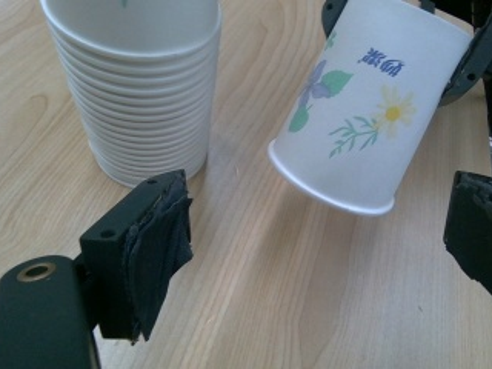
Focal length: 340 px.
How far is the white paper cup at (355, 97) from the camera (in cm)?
14.3
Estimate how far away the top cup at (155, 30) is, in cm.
13.0
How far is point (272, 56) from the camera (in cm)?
30.9
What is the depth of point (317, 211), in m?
0.231
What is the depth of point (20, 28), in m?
0.252
